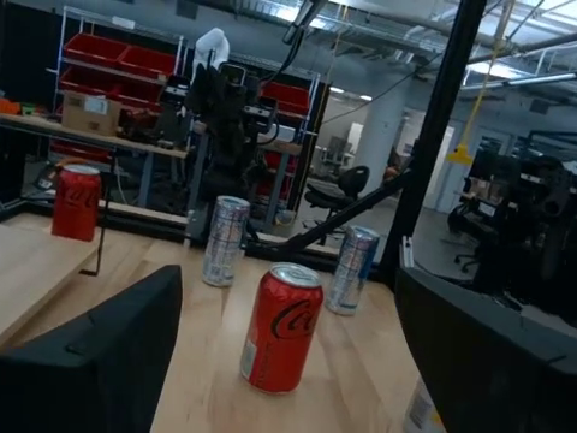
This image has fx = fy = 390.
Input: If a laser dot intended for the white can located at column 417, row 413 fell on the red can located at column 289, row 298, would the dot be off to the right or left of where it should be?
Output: left
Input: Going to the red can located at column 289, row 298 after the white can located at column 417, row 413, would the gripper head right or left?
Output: left
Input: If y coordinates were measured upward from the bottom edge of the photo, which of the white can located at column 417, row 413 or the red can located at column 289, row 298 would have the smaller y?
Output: the white can
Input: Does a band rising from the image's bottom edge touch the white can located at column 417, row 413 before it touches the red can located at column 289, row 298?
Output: yes
